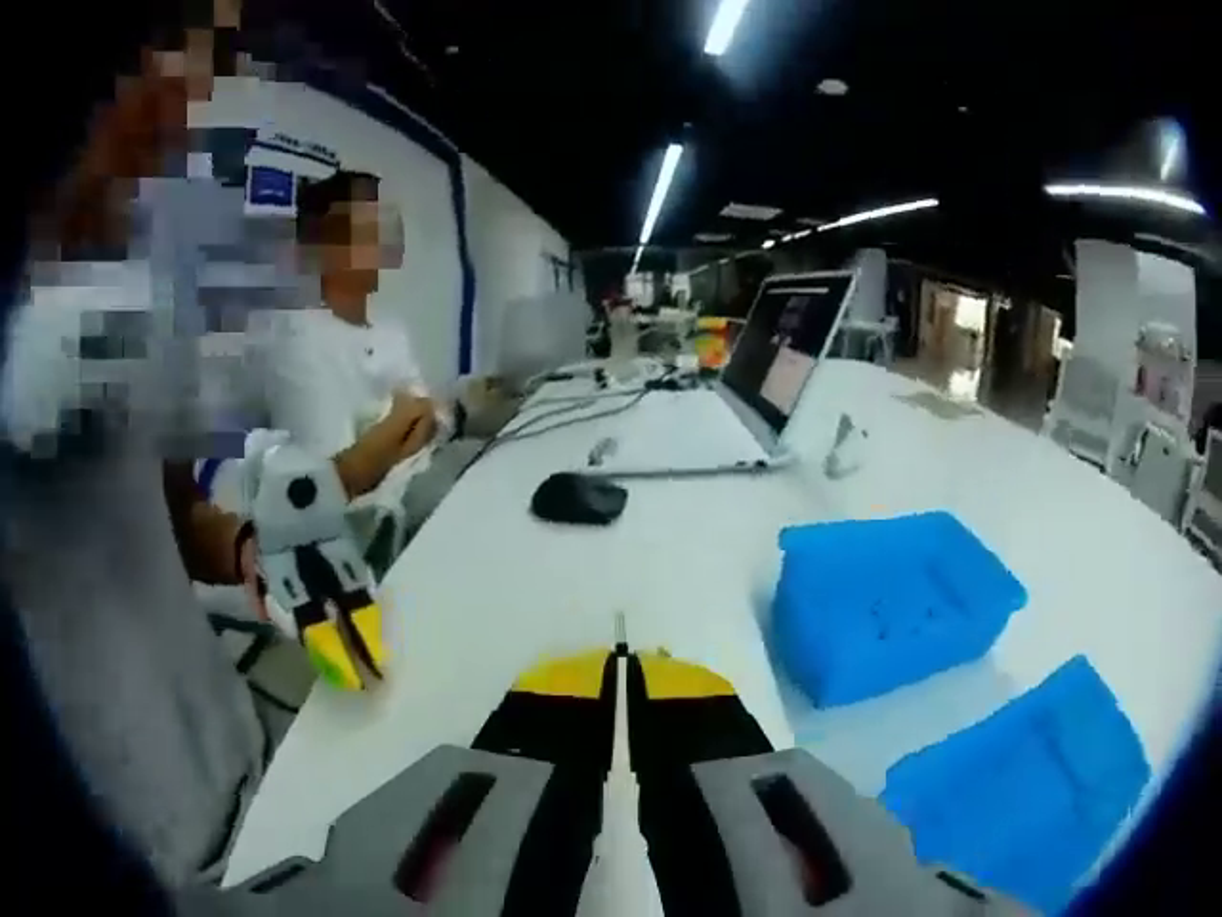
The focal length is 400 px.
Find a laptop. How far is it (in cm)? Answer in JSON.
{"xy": [722, 428], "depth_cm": 58.0}
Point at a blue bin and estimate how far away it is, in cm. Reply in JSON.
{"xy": [884, 602], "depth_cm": 24.3}
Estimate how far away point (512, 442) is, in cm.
62.1
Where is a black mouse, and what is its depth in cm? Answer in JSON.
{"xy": [566, 497], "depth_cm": 39.0}
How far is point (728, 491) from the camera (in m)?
0.435
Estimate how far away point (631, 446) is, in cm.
54.5
